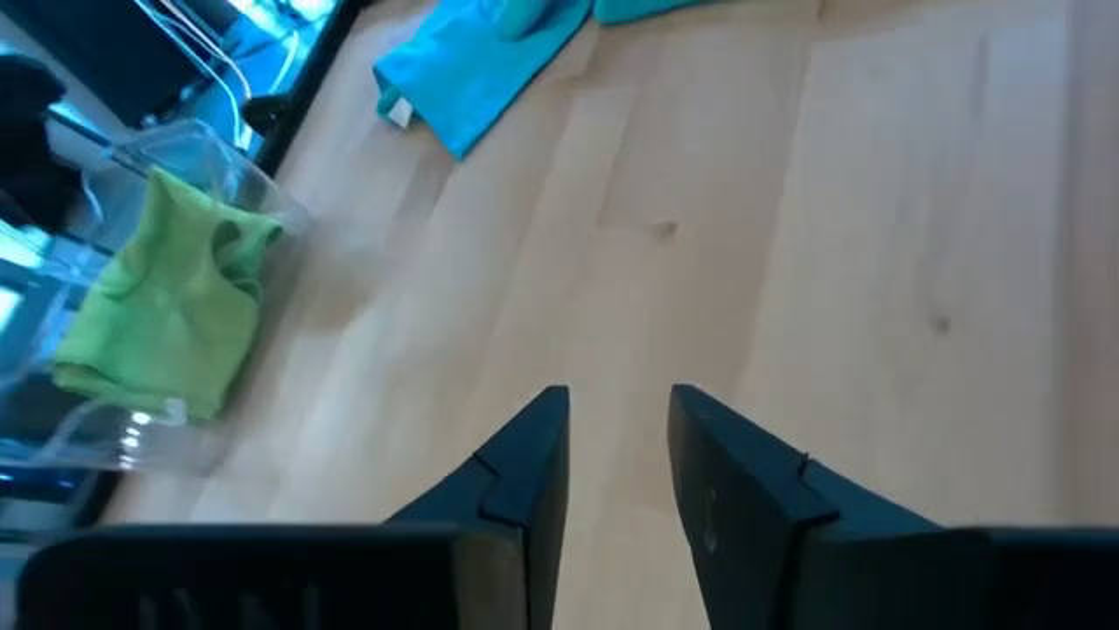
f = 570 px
Estimate the camera's range to the green cloth @ (161, 333). 398 mm.
Let me know the length of the green cloth @ (161, 333). 159 mm end to end.
Give me the direct distance from the green cloth @ (161, 333) to the small white tag @ (403, 107). Roughly 245 mm.
